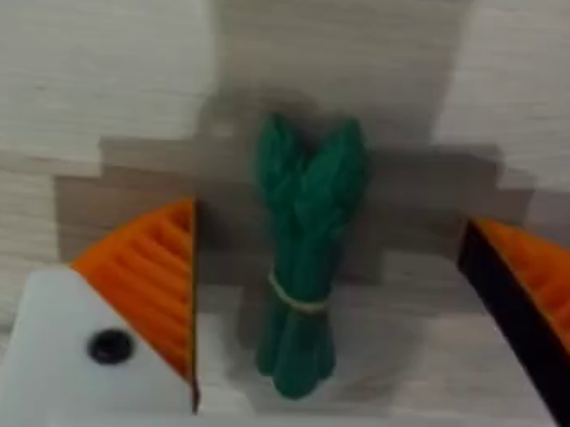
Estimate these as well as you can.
* **the spot at (278, 381) depth (mm):** 212
* **lens-to-vegetable seen at (306, 255) distance (mm):** 180
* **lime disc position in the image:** lime disc not visible
